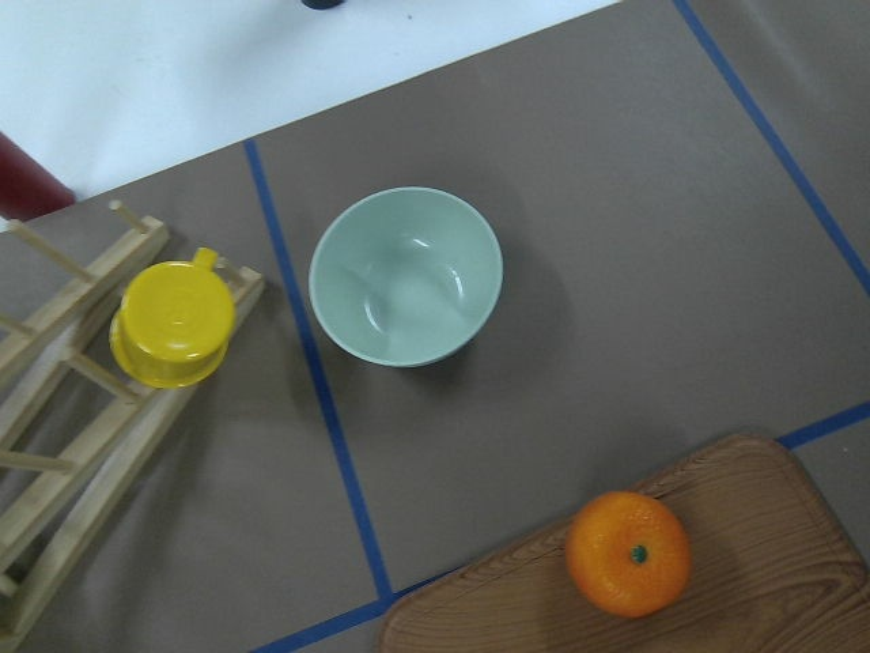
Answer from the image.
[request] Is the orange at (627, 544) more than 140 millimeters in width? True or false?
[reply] False
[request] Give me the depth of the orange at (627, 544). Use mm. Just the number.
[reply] 360
